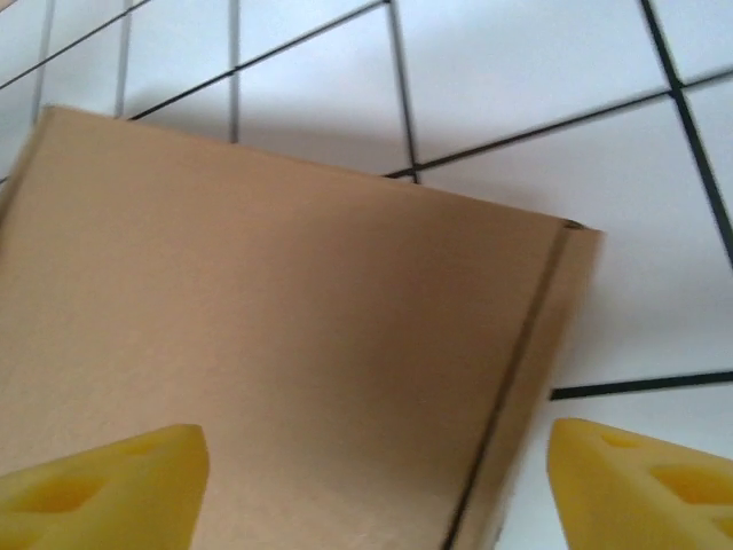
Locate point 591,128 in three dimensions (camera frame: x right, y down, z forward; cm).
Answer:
(8.5, -5.7, 17.0)

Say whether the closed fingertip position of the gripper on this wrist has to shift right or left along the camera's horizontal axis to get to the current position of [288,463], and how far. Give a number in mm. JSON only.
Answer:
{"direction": "left", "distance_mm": 28}

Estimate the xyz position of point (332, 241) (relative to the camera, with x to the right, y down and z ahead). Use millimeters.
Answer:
(-12, -14, 164)

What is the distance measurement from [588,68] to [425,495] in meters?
0.168

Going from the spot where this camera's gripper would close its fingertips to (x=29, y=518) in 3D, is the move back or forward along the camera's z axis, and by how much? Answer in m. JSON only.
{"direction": "back", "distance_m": 0.034}

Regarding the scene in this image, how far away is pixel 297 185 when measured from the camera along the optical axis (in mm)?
175

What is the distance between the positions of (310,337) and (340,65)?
14.9 cm

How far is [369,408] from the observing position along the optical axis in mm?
144

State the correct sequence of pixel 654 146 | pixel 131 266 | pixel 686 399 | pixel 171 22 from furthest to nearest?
pixel 171 22, pixel 131 266, pixel 654 146, pixel 686 399

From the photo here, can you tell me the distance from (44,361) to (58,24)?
0.324 metres

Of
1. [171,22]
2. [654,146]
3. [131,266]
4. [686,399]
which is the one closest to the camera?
[686,399]

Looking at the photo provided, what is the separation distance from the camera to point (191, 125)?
27.0 centimetres

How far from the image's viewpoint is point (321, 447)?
14.7 cm

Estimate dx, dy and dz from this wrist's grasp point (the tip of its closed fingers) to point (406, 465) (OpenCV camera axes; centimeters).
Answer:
(1.0, 2.1, 4.2)

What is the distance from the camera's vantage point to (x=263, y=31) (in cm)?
26.2

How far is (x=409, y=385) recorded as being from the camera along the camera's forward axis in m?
0.141

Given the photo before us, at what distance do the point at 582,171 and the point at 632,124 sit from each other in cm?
2.4

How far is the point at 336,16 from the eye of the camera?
240 mm

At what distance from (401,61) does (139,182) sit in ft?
0.444

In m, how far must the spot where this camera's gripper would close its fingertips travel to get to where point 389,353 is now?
0.055

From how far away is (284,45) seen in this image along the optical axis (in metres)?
0.253

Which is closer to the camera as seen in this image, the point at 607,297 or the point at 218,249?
the point at 607,297

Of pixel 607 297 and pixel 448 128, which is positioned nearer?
pixel 607 297

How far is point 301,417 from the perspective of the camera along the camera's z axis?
15.2 cm

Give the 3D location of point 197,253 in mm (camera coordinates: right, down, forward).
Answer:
(-69, -11, 185)

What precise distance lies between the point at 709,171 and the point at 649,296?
0.153 ft

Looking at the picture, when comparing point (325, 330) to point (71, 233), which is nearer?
point (325, 330)
